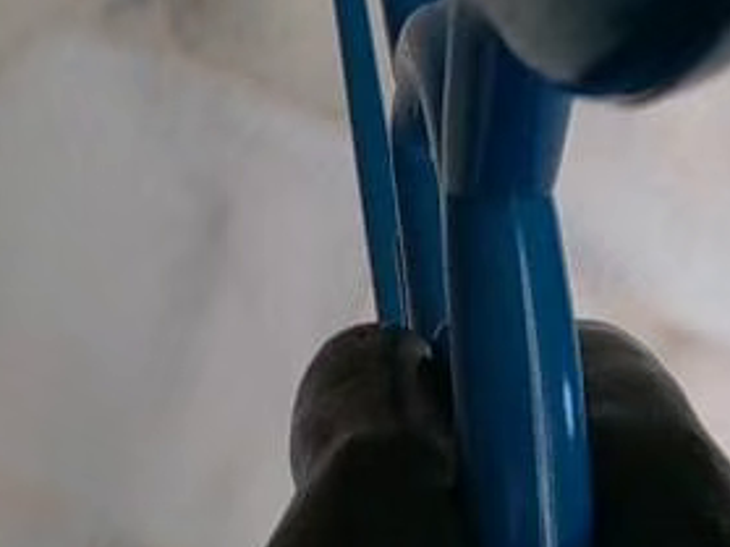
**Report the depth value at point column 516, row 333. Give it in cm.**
7 cm.

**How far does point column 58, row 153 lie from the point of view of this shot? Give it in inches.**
Roughly 27 in.

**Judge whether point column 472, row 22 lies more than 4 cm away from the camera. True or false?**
True.

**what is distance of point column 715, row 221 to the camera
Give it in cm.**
Approximately 66 cm.

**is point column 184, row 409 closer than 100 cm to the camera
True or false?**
True.

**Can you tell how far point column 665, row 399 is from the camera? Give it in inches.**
Close to 3 in.

